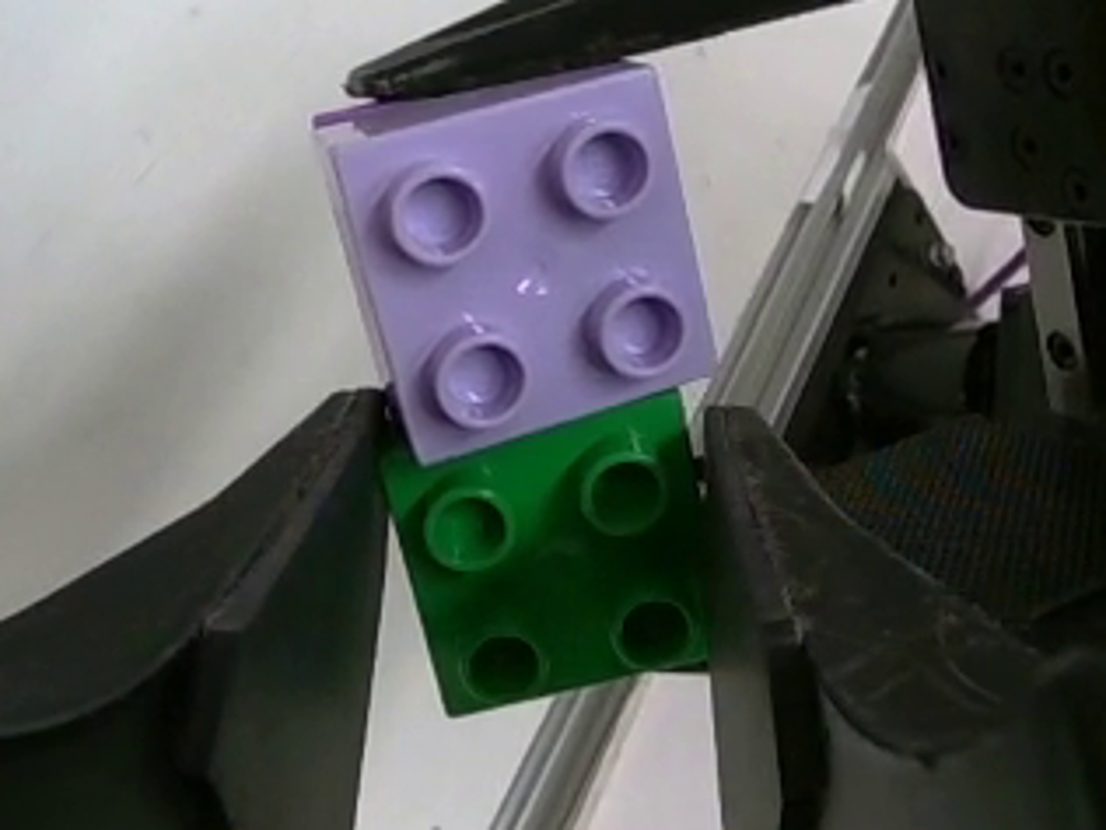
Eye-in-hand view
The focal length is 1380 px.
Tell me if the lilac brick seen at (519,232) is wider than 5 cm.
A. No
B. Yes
A
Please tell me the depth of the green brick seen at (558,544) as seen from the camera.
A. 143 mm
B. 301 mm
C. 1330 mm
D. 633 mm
A
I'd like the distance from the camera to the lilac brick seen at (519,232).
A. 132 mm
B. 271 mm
A
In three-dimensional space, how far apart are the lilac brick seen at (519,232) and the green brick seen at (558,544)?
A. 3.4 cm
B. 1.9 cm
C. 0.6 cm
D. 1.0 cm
A
